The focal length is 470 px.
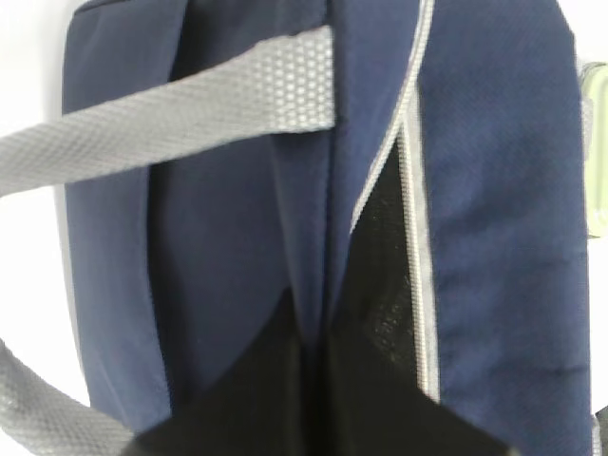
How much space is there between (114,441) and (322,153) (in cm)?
8.2

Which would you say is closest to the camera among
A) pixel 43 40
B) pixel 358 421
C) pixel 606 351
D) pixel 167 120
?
pixel 358 421

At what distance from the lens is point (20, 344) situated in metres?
0.27

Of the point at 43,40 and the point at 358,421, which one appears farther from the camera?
the point at 43,40

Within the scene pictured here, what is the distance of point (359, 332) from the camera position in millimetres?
94

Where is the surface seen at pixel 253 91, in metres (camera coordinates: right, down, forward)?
(-0.009, -0.022, 0.085)

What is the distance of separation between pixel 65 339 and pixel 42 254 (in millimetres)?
52

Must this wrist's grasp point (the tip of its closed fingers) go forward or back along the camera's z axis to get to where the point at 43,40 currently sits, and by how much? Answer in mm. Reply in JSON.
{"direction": "forward", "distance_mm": 138}

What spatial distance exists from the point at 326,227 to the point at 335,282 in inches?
0.45

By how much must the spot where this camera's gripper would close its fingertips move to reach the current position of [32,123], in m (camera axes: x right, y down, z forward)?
(-0.152, -0.081, 0.140)

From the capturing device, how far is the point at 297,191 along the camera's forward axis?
3.49 inches

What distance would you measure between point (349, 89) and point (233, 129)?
0.02 meters

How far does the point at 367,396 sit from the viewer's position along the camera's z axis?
71 millimetres

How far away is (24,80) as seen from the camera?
25.6 cm

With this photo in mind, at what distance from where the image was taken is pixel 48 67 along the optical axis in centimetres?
26.1

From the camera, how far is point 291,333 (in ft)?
0.30

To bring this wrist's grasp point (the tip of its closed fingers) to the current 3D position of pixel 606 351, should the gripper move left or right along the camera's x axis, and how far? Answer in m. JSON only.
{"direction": "right", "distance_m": 0.315}

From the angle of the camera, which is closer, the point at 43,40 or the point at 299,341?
the point at 299,341

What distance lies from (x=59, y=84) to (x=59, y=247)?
0.302ft

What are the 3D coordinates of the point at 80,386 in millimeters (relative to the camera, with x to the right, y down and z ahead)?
(-134, 104, 282)

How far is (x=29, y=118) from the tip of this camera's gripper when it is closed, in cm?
22.3

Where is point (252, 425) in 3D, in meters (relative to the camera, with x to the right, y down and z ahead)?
(-0.007, 0.028, 0.061)

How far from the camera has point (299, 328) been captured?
3.76 inches

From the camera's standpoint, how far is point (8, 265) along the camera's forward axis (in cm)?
26.1

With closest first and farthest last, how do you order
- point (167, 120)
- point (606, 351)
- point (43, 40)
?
point (167, 120) → point (43, 40) → point (606, 351)

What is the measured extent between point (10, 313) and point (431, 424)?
0.27m

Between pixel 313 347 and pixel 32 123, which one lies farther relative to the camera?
pixel 32 123
